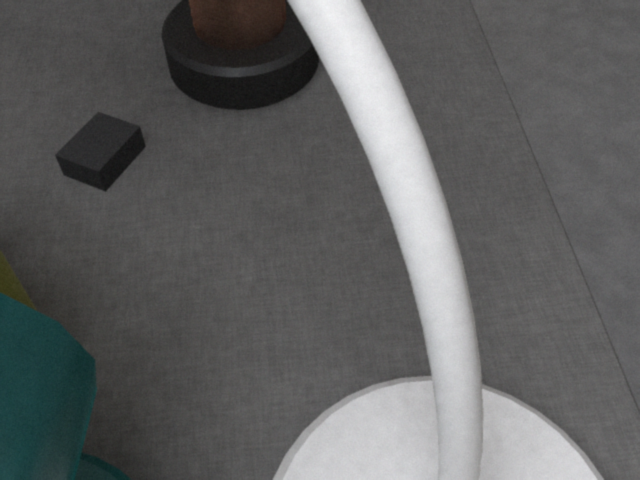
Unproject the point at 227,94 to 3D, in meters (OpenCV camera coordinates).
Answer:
(-0.060, -0.095, 0.462)

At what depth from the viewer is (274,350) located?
36.4 cm

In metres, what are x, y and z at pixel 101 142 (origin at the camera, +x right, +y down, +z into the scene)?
(-0.134, -0.060, 0.434)

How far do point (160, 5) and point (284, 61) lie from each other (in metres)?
0.155

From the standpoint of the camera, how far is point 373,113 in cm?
15.6

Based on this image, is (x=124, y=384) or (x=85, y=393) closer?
(x=85, y=393)

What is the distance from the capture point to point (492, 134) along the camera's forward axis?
0.460 meters

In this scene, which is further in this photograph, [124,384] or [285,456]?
[124,384]

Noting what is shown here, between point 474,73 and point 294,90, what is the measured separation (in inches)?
5.04

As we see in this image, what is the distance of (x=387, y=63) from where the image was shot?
0.156m

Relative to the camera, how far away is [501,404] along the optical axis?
1.066 feet

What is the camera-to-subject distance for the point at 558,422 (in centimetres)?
33.8

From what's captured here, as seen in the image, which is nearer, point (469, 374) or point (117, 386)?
point (469, 374)

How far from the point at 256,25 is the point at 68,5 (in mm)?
193

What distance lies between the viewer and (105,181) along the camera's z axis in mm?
429

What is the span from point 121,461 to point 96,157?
0.608 feet

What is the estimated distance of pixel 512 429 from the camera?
1.041 feet

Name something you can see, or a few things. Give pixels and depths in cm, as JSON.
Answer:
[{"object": "block", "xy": [101, 151], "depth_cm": 42.9}]
